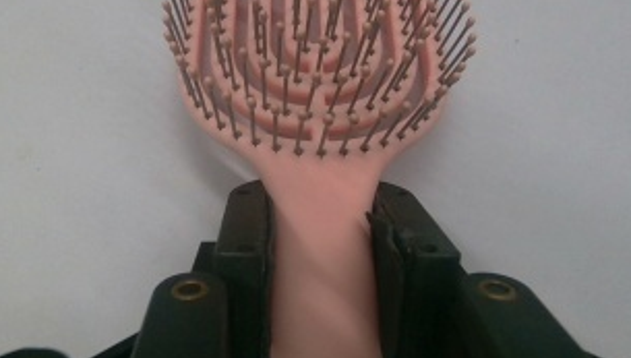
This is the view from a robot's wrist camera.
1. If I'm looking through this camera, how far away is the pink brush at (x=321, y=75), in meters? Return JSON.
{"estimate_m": 0.092}
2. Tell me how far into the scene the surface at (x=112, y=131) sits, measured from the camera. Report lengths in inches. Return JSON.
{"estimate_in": 4.6}
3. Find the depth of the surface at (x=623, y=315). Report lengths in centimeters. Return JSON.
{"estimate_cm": 11.6}
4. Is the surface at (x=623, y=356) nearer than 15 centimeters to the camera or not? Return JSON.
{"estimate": true}
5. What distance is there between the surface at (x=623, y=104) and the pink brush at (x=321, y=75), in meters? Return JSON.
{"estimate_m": 0.098}
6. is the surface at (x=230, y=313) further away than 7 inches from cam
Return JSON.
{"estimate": false}
